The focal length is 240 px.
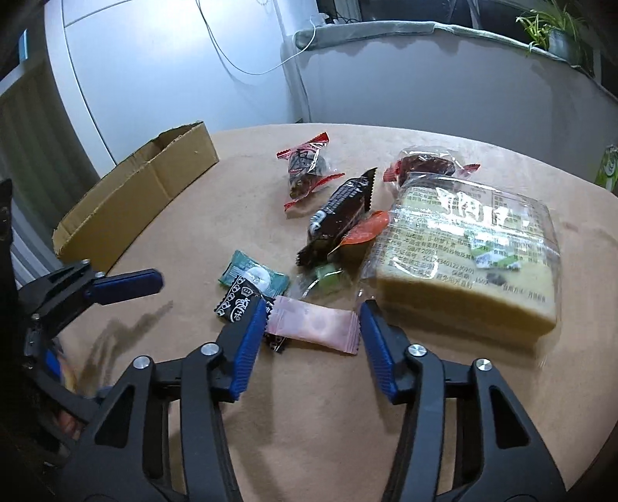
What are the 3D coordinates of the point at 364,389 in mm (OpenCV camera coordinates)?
(26, 69, 96)

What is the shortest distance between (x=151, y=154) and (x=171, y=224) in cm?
23.5

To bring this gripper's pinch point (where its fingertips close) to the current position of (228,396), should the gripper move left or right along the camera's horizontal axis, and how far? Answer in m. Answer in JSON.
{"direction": "left", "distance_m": 0.027}

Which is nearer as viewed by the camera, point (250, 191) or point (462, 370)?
point (462, 370)

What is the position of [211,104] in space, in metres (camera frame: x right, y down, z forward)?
(-0.229, -0.323, 0.446)

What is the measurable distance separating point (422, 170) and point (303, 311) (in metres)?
0.129

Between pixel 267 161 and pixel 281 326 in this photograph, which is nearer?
pixel 281 326

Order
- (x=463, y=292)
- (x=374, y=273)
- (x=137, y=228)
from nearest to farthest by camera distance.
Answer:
(x=463, y=292)
(x=374, y=273)
(x=137, y=228)

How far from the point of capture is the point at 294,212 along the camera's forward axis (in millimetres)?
197

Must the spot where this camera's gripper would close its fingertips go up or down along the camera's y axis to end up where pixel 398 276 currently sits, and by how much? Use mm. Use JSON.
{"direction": "up", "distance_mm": 22}

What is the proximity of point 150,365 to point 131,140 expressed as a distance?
434mm

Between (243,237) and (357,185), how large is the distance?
3.84 inches

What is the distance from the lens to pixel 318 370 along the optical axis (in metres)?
0.107

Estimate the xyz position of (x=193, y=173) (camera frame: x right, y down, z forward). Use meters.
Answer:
(-0.155, -0.094, 0.279)

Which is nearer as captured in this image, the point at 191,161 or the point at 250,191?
the point at 250,191

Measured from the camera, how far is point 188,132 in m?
0.251

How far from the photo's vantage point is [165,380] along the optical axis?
0.061 meters

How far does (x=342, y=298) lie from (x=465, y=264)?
70 mm

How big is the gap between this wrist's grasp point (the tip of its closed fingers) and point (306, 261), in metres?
0.028

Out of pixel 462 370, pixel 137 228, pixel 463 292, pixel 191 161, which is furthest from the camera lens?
pixel 191 161

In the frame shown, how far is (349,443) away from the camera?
7.8 cm

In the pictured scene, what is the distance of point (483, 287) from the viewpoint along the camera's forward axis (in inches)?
3.35

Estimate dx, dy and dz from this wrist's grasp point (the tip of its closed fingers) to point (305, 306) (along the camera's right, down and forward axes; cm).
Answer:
(-0.4, -0.4, -0.4)

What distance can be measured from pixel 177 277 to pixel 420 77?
0.715m

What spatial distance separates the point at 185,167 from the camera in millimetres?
264

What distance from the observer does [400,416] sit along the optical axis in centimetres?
8.3

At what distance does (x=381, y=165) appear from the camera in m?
0.223
